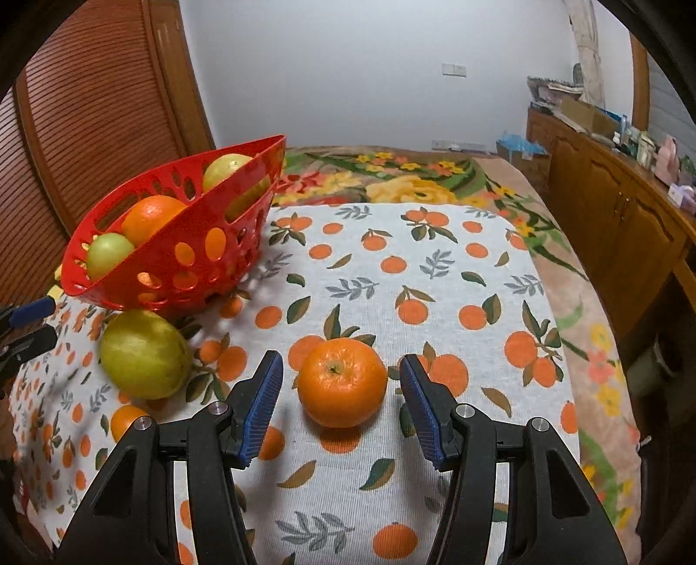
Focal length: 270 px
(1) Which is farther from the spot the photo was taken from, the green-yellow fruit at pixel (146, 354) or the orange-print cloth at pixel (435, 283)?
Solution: The orange-print cloth.
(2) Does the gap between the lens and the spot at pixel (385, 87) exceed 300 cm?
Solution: No.
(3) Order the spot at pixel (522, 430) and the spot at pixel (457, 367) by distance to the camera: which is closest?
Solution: The spot at pixel (522, 430).
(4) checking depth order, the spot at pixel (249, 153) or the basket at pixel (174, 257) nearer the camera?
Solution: The basket at pixel (174, 257).
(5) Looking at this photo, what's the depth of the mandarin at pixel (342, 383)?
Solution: 11.4 cm.
